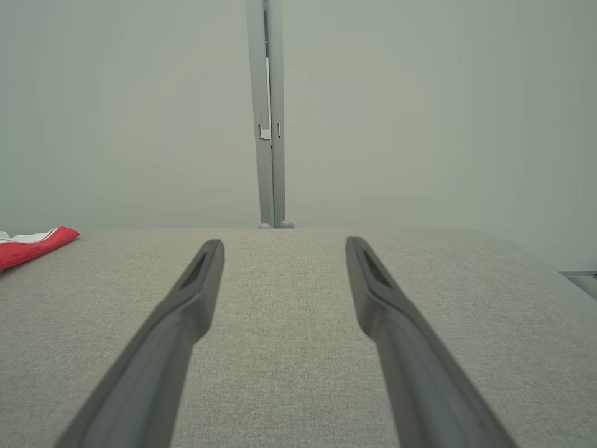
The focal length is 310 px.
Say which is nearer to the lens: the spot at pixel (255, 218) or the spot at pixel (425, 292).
The spot at pixel (425, 292).
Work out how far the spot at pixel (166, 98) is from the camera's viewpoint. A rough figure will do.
69 centimeters.
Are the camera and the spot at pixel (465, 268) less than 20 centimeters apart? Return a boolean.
False
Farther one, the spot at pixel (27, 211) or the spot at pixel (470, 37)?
The spot at pixel (27, 211).
